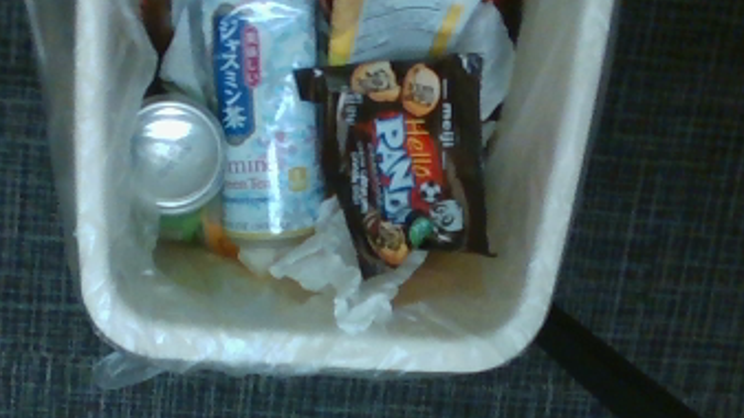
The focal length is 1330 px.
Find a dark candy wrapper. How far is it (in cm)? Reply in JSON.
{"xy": [406, 159], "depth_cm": 62.9}
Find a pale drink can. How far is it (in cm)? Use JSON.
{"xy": [256, 93], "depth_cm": 61.8}
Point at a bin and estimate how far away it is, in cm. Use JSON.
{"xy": [551, 159], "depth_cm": 59.1}
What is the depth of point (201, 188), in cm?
61.3
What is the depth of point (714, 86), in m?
0.95
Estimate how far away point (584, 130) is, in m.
0.58
